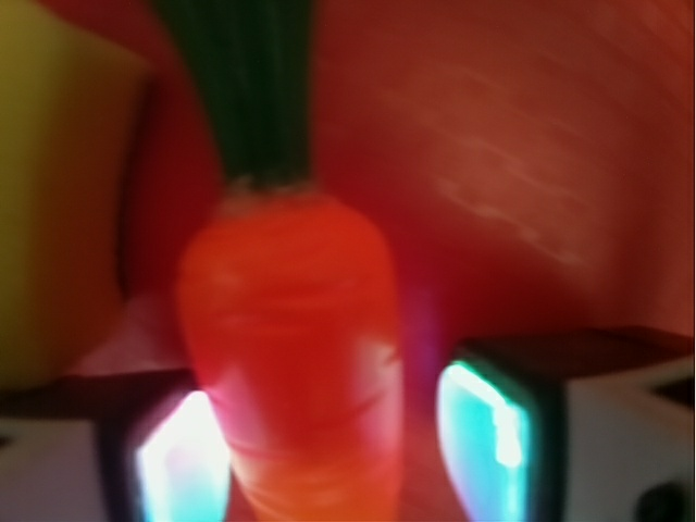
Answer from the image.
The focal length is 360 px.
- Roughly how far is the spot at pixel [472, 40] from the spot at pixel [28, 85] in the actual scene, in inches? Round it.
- approx 3 in
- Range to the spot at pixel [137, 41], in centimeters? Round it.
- Around 6 cm.
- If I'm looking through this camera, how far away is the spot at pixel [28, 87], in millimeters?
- I'd say 43 mm.
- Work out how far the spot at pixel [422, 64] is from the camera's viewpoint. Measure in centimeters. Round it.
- It's about 6 cm away.
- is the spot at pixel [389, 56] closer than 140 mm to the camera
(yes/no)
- Yes
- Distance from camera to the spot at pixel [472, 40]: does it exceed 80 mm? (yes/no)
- No
